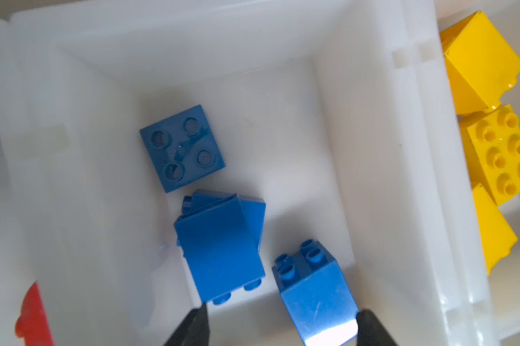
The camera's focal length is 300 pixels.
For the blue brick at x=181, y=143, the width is 3.1 centimetres.
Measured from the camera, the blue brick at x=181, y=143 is 14.5 centimetres away.
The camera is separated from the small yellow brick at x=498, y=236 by 16.1 centimetres.
